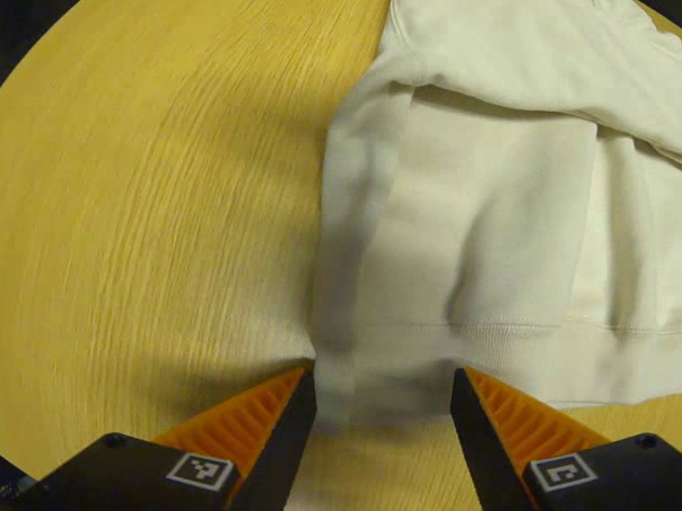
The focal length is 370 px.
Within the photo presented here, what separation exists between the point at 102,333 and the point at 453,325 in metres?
0.16

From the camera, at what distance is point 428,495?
0.15m

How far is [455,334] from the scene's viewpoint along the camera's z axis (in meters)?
0.15

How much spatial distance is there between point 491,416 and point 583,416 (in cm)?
13.3

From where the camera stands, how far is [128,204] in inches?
5.50

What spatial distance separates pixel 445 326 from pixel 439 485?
0.11 meters

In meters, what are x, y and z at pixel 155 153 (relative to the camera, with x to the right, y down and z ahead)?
(-0.086, -0.050, 0.142)

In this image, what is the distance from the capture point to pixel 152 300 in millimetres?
139

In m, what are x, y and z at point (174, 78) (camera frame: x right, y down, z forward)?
(-0.086, -0.096, 0.144)

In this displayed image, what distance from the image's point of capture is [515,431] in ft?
0.30

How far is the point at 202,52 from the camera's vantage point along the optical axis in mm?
147

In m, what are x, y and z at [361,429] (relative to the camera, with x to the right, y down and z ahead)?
(0.007, 0.090, 0.147)

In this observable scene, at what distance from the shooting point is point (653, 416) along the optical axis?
0.583 feet

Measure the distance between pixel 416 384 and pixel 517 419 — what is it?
0.05 metres

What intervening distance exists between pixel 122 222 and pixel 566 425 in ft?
0.63

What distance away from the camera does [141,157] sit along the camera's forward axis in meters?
0.14

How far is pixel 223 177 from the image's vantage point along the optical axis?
14.5cm

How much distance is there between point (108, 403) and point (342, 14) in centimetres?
25.7
